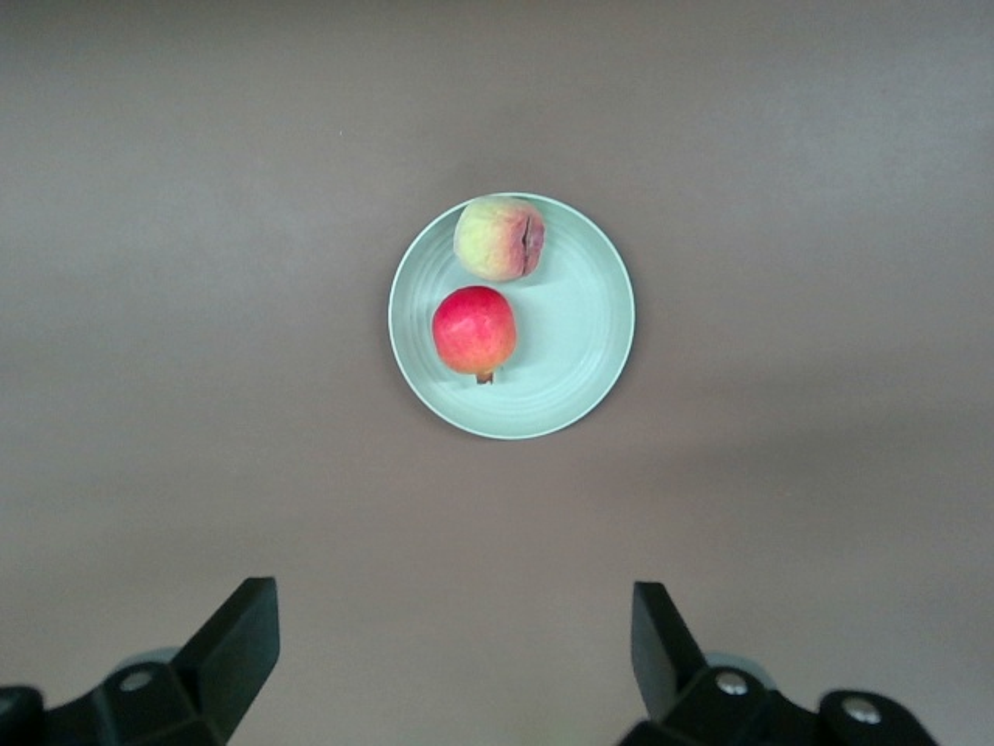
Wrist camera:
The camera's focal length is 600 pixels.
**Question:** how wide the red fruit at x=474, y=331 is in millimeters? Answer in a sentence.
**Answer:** The real-world width of the red fruit at x=474, y=331 is close to 73 millimeters.

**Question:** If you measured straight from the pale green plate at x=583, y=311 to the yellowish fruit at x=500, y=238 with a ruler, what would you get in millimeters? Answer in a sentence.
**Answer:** Measured in 3D, the distance from the pale green plate to the yellowish fruit at x=500, y=238 is 123 millimeters.

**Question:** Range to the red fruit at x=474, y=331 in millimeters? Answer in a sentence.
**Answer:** In camera coordinates, the red fruit at x=474, y=331 has a depth of 497 millimeters.

